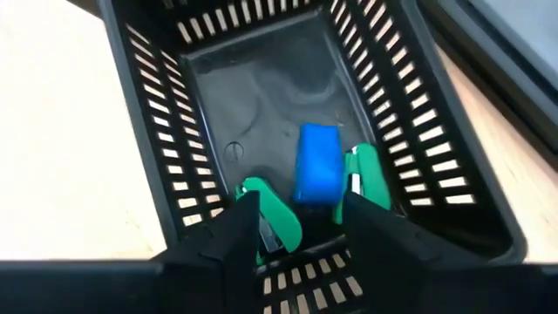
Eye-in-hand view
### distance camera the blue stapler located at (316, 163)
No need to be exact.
Looks like 13 cm.

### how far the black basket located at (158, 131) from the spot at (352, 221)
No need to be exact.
About 8 cm apart.

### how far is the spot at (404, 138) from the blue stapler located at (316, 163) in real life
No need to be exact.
My estimate is 4 cm.

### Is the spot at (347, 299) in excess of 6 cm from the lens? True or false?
True

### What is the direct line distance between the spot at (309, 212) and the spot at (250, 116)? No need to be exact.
It comes to 6 cm.

